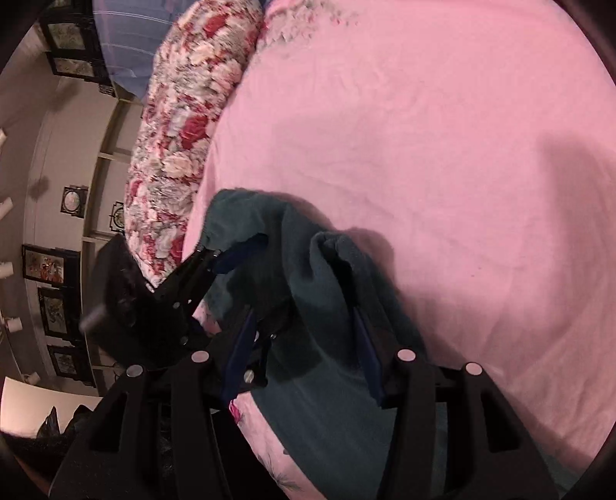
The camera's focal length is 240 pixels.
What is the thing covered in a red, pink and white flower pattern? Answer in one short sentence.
It is a piece of floral fabric, which looks like a cover or cushion at the edge of the pink sheet.
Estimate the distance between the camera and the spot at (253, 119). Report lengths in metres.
0.313
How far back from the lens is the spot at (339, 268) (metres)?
0.141
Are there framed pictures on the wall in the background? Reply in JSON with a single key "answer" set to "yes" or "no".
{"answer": "yes"}
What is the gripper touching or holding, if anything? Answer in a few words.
A dark green-grey cloth
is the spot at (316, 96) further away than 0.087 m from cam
Yes
